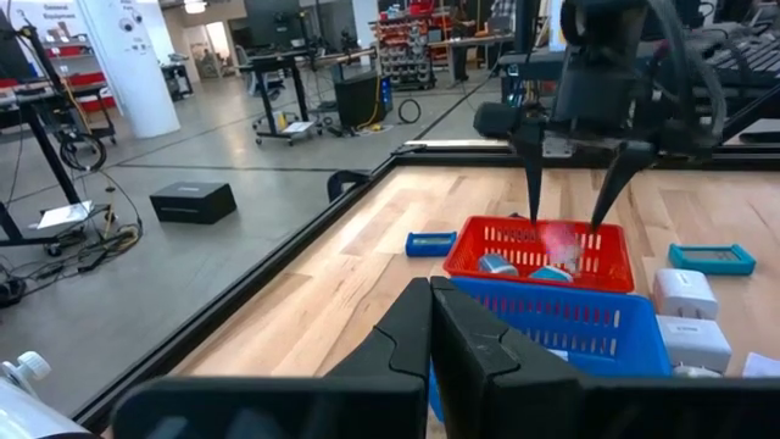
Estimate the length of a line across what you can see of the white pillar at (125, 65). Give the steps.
Actual size: about 64.7 cm
Edges: (105, 73), (155, 54)
Size in the image = sqrt((155 - 105)^2 + (73 - 54)^2) = 53 px
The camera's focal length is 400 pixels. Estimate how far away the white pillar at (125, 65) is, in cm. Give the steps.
Depth = focal length * actual size / size in the image = 400 * 64.7 / 53 = 488.3 cm
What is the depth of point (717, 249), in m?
0.400
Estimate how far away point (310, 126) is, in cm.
464.5
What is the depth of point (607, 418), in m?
0.036
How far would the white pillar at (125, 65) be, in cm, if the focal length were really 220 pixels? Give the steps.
Depth = focal length * actual size / size in the image = 220 * 64.7 / 53 = 268.6 cm
